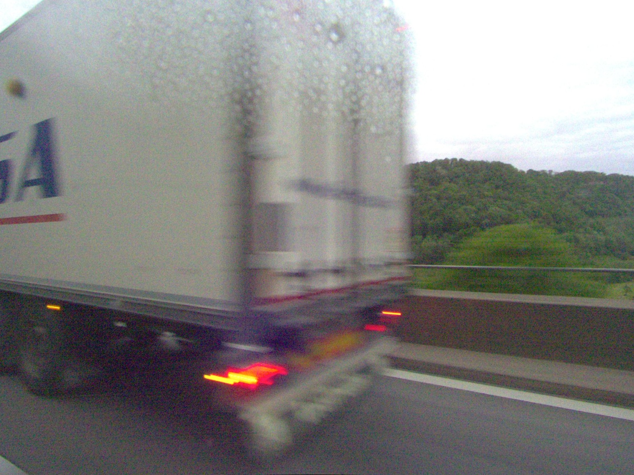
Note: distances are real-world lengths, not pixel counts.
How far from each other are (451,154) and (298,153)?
239cm

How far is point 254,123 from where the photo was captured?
2.32 meters

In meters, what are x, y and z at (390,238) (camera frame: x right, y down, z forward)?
(0.47, 0.01, 2.49)

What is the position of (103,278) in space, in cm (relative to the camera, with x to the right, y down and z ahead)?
(-178, 33, 321)

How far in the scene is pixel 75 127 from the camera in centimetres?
349

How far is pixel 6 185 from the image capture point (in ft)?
14.1

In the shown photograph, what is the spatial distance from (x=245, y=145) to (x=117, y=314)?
2.31 metres

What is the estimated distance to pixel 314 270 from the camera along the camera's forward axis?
2.11 metres

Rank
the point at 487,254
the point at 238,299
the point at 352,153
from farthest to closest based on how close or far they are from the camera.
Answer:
the point at 487,254 → the point at 238,299 → the point at 352,153

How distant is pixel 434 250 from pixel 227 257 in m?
1.94

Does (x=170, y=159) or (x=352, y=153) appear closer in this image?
(x=352, y=153)

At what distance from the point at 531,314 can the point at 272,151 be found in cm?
418

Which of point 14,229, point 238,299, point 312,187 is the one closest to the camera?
point 312,187

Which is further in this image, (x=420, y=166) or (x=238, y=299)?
(x=420, y=166)

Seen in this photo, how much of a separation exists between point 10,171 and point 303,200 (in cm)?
394

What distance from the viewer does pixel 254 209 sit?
2.33m

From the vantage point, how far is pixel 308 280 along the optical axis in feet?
6.88

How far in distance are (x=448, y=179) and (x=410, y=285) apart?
1517 mm

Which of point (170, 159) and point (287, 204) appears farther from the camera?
point (170, 159)

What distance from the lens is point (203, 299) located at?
8.17 feet

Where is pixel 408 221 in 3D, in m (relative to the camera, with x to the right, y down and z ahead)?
(0.68, -0.12, 2.91)

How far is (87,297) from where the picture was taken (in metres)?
3.35

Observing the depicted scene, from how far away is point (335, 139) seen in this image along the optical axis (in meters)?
2.00
